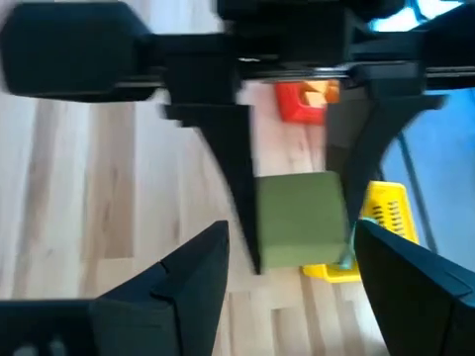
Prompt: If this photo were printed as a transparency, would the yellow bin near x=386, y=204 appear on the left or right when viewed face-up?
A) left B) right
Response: B) right

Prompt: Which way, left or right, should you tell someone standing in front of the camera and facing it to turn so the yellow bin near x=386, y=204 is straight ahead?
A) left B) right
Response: A) left

